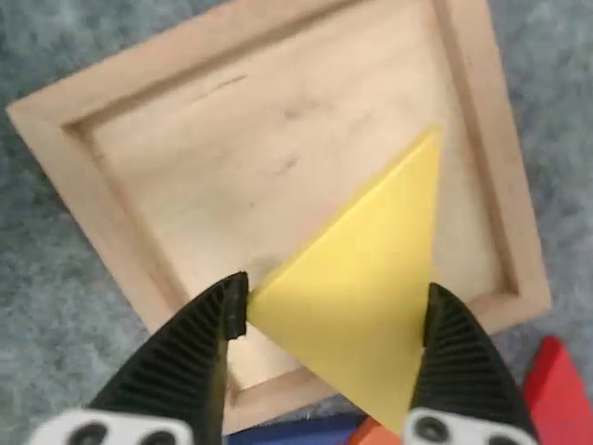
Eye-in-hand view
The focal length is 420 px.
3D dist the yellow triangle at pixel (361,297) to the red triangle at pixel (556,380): 0.096 m.
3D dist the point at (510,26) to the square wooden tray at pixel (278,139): 0.073 m.
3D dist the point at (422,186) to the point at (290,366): 0.082 m.
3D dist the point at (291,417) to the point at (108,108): 0.124 m.
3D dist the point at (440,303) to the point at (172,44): 0.096 m.
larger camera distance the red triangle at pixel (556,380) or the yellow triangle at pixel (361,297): The red triangle.
